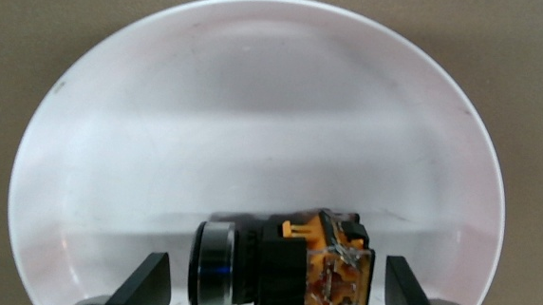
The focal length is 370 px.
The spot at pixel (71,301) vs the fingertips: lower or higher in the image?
Lower.

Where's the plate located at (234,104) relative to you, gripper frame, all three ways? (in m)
Left: 0.016 m; up: 0.072 m; back: 0.016 m.

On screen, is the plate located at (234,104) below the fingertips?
No.

